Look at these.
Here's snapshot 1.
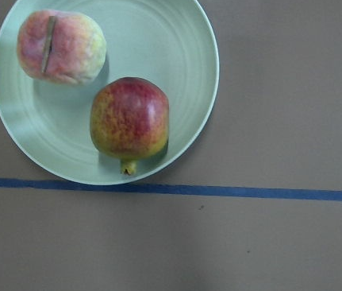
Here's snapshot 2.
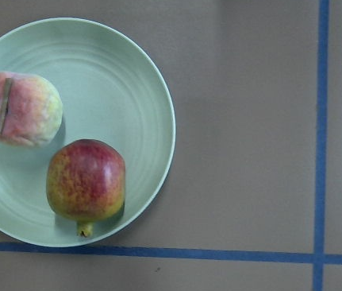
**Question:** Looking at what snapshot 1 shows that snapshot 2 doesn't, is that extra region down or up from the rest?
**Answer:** Down.

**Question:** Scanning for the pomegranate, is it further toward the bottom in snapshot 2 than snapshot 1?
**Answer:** Yes.

